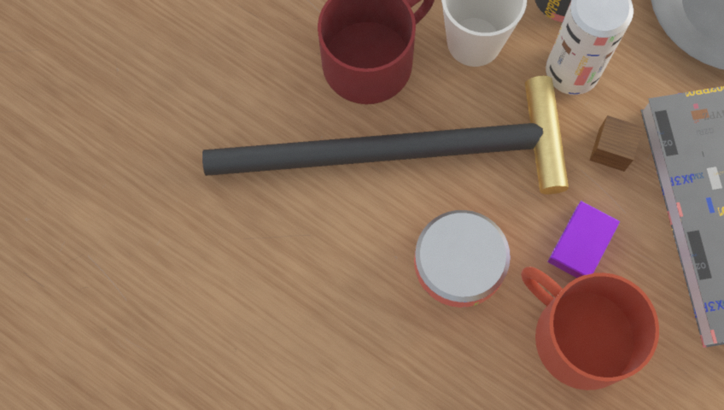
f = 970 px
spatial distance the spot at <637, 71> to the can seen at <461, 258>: 26.9 cm.
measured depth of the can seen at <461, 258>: 86.6 cm.
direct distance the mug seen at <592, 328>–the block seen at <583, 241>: 7.9 cm.
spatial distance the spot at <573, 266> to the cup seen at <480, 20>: 26.5 cm.
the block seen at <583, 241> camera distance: 88.4 cm.
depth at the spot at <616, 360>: 87.0 cm.
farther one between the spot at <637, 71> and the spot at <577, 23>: The spot at <637, 71>.
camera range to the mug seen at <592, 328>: 87.8 cm.
